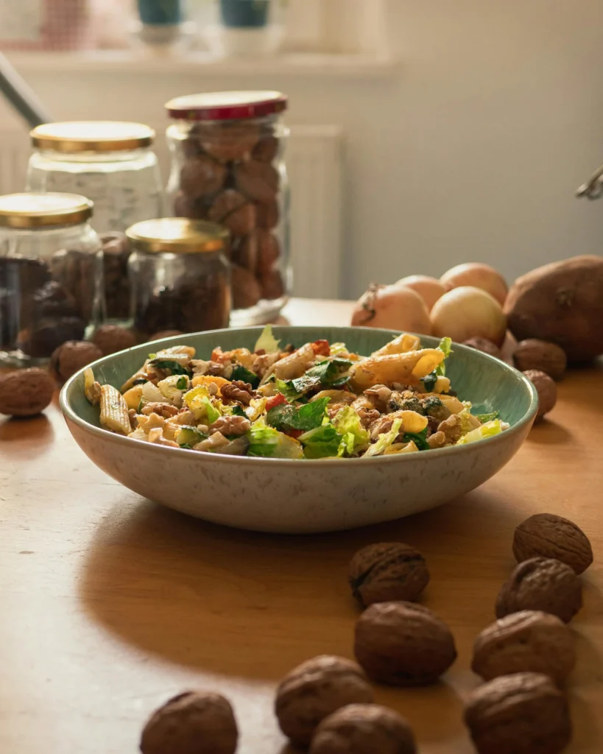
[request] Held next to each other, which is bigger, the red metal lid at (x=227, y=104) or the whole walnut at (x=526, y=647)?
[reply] the red metal lid
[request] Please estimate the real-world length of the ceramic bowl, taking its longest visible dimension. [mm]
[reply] around 206 millimetres
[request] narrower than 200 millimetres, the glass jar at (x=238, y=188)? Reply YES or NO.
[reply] YES
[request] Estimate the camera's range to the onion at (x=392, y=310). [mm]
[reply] around 1034 millimetres
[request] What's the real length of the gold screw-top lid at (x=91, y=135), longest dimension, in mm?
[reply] around 86 millimetres
